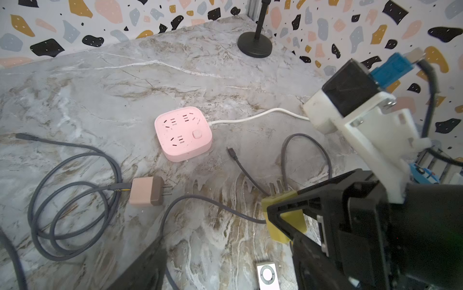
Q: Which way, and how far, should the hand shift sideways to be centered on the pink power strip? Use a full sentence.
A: The left-right offset of the pink power strip with respect to the end effector is 85 mm left.
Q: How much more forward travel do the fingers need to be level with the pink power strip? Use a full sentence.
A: Along the gripper's pointing direction, the pink power strip lies ahead of the fingertips by 229 mm.
